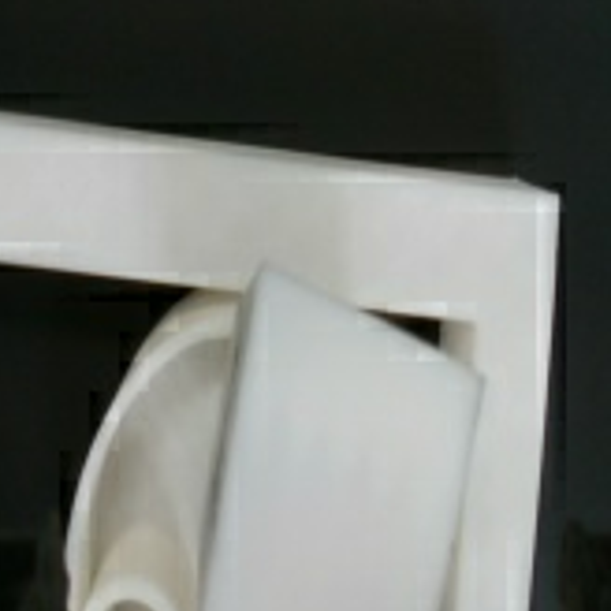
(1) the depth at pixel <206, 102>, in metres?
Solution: Roughly 0.173 metres.
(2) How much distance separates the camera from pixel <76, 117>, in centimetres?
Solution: Roughly 17.1 centimetres.
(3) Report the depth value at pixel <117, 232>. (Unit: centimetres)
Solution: Roughly 14.5 centimetres.
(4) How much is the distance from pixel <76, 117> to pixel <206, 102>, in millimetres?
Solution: Roughly 39 millimetres.
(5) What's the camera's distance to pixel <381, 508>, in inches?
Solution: Roughly 3.4 inches.
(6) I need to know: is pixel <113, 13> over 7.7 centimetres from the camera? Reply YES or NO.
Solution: YES.
